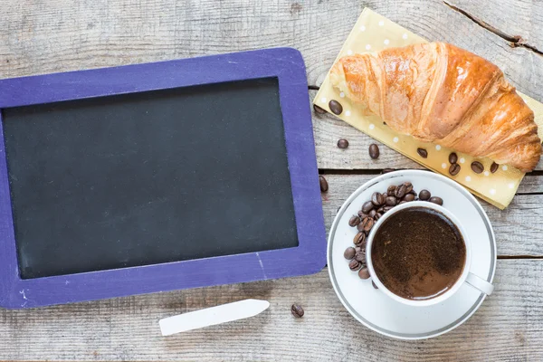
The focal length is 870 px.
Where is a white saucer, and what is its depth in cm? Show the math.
Position in the image: (384, 304)
Edge pixels: (360, 322), (469, 194)
Size in the image = √((469 − 360)² + (322 − 194)²) = 168 px
Actual size ≈ 12.3 cm
Distance = focal length × actual size / size in the image = 870 × 12.3 / 168 = 63.7 cm
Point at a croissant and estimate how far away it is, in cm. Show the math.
Position in the image: (442, 100)
Edge pixels: (339, 59), (540, 140)
Size in the image = √((540 − 339)² + (140 − 59)²) = 217 px
Actual size ≈ 15.4 cm
Distance = focal length × actual size / size in the image = 870 × 15.4 / 217 = 61.7 cm
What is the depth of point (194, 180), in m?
0.640
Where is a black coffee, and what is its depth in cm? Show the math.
Position in the image: (418, 253)
Edge pixels: (371, 247), (464, 260)
Size in the image = √((464 − 371)² + (260 − 247)²) = 94 px
Actual size ≈ 6.6 cm
Distance = focal length × actual size / size in the image = 870 × 6.6 / 94 = 61.1 cm
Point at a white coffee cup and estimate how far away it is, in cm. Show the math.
Position in the image: (459, 281)
Edge pixels: (372, 228), (491, 292)
Size in the image = √((491 − 372)² + (292 − 228)²) = 135 px
Actual size ≈ 9.3 cm
Distance = focal length × actual size / size in the image = 870 × 9.3 / 135 = 59.9 cm
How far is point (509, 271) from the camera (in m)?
0.666
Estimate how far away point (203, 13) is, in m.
0.662
